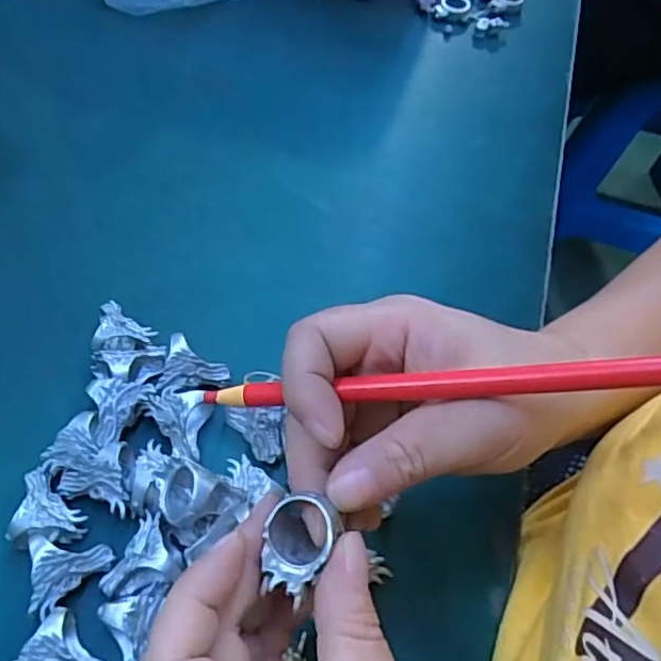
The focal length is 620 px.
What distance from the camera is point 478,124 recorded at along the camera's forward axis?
471 mm

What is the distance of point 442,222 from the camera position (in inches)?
16.57

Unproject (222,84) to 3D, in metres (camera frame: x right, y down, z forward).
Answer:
(-0.085, -0.193, 0.476)

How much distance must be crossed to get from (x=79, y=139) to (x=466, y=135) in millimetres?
283

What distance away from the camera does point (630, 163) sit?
1328 mm

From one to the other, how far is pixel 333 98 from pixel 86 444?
0.321 m

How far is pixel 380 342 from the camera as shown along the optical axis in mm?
218

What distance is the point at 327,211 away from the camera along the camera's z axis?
1.366 feet

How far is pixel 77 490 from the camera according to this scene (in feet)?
0.934

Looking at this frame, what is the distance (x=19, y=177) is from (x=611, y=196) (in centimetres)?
127.5

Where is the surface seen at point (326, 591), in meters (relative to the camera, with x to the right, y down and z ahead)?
(-0.002, 0.078, 0.188)

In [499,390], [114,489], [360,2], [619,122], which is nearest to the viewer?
[499,390]

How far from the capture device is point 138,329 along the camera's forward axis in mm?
330

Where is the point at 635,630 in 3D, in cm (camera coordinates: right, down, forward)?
(8.8, 8.7, 19.3)

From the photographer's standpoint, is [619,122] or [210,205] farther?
[619,122]

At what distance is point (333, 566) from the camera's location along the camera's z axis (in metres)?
0.191

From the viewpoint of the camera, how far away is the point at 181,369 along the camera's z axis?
316mm

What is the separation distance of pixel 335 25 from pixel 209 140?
17.2 centimetres

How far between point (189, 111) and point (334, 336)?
1.039 feet

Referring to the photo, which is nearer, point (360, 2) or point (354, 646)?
point (354, 646)

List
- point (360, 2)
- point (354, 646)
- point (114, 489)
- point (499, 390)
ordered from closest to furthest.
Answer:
point (354, 646) → point (499, 390) → point (114, 489) → point (360, 2)

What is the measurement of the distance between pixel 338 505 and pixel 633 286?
176 mm

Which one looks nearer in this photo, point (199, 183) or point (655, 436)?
point (655, 436)
